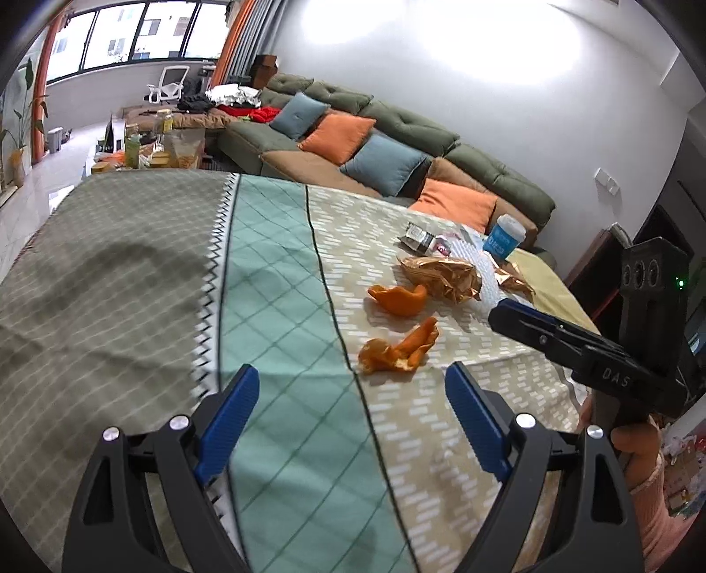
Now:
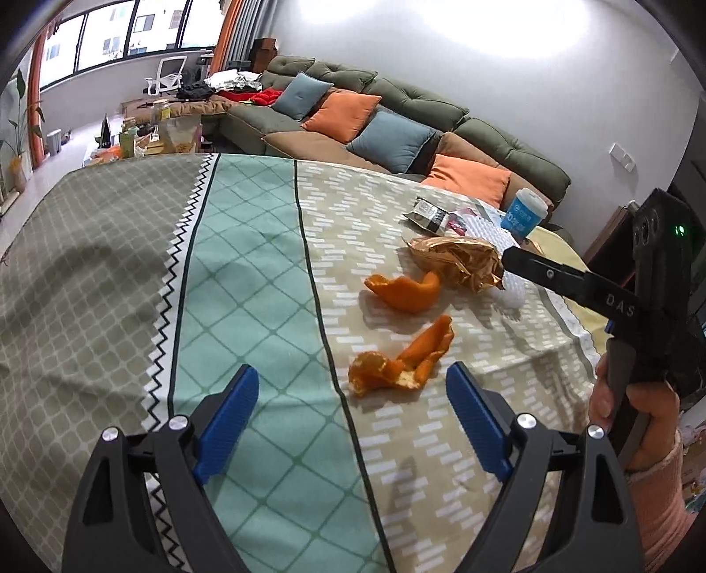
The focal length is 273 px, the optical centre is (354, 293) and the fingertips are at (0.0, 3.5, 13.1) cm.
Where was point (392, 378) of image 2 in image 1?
[392, 361]
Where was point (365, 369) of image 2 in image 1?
[371, 353]
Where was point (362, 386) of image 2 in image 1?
[369, 365]
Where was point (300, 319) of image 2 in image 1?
[319, 316]
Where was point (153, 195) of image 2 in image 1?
[185, 206]
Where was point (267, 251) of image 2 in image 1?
[289, 262]
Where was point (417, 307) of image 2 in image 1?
[409, 312]
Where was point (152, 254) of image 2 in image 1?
[193, 257]
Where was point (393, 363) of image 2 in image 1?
[392, 350]
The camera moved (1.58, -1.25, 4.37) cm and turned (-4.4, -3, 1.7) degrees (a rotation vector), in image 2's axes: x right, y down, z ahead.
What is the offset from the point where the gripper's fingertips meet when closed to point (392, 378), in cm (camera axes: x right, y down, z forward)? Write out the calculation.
Match in image 1: (392, 361)
Lens distortion: small
Corrected for the turn = (392, 361) rotated by (4.4, 3, -1.7) degrees = (408, 338)
Shift in y = 338 - 378 = -40 px
Pixels from centre = 338 - 293 = 45 px
Depth = (focal length × move down - pixels from centre × move ahead) / shift = (273 × (-1.25) - 45 × 4.37) / (-40) = (-341.25 - 196.65) / (-40) = -537.9 / (-40) = 13.4 cm
Right of the camera ≈ 2.0 cm
Down from the camera ≈ 4.4 cm
From the fingertips = (right, down, depth) - fingertips = (2.0, 4.4, 13.4) - (0.0, 3.5, 13.1) = (2.0, 0.9, 0.3) cm
Is that point where the fingertips would close? maybe
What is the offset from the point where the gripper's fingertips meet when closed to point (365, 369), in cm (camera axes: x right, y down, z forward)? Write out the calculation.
Match in image 1: (371, 353)
Lens distortion: small
Corrected for the turn = (371, 353) rotated by (4.4, 3, -1.7) degrees = (387, 331)
Shift in y = 331 - 369 = -38 px
Pixels from centre = 331 - 293 = 38 px
Depth = (focal length × move down - pixels from centre × move ahead) / shift = (273 × (-1.25) - 38 × 4.37) / (-38) = (-341.25 - 166.06) / (-38) = -507.31 / (-38) = 13.4 cm
Right of the camera = (x - centre x) × depth / focal length = (365 - 354) × 13.4 / 273 = 0.5 cm
Down from the camera = (y - centre y) × depth / focal length = (369 - 293) × 13.4 / 273 = 3.7 cm
From the fingertips = (right, down, depth) - fingertips = (0.5, 3.7, 13.4) - (0.0, 3.5, 13.1) = (0.5, 0.2, 0.3) cm
Is that point where the fingertips would close? yes
